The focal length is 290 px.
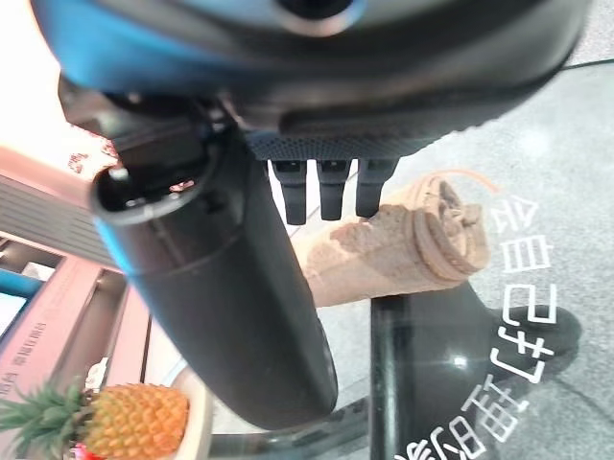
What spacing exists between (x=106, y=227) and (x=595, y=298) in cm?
20.3

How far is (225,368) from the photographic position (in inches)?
3.15

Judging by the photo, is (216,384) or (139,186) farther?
(216,384)

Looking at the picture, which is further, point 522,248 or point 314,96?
point 522,248

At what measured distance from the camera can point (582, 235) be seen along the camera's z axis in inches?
6.19

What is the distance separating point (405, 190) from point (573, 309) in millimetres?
103

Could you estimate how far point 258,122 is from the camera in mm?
60

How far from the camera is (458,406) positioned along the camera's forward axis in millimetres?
167

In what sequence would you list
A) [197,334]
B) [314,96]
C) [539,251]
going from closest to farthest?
1. [314,96]
2. [197,334]
3. [539,251]

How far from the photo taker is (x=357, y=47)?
0.046 meters

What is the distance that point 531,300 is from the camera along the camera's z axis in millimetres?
162

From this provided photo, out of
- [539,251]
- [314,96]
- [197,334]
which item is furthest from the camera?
[539,251]

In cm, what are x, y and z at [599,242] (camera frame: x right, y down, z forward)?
(15.2, 0.3, 15.0)

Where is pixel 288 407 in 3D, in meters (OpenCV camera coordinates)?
(-0.006, 0.056, 0.096)

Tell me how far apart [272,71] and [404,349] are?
0.206 metres

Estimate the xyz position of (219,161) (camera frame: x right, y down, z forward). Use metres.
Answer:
(-0.018, -0.016, 0.060)

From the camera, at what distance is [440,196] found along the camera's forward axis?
167 millimetres

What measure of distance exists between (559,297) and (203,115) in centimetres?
18.9

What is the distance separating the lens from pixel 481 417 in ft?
0.514

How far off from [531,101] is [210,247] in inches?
10.24

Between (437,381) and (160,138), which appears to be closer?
(160,138)

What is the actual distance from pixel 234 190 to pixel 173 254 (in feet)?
0.060

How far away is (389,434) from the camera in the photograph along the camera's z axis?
0.189 meters
